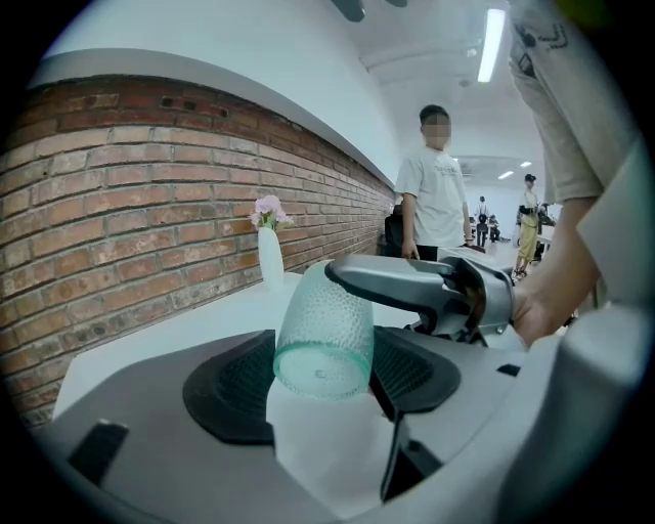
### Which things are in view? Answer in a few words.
Glass cup, gripper, vase, flowers, brick wall, people

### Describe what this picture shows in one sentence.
A wide-angle view from a gripper shows a textured, greenish glass cup tilted between its black jaws above a white surface, with a brick wall, a vase of flowers and several people in the background.

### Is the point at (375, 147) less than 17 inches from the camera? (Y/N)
N

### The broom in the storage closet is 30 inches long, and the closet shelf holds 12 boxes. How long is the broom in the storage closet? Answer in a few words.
30 inches

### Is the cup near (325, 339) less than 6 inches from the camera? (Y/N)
Y

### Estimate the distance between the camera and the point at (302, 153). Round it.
Roughly 26 inches

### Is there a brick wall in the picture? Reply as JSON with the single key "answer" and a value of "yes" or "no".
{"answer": "yes"}

